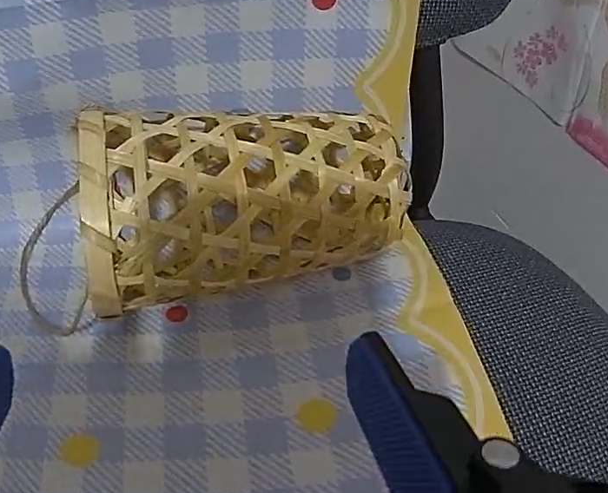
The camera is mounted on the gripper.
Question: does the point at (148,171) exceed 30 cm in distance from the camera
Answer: no

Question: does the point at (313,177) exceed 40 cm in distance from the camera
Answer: no

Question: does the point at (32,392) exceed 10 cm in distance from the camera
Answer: yes

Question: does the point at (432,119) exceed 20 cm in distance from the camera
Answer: yes

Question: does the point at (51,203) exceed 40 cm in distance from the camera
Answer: no

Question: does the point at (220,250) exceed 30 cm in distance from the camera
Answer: no

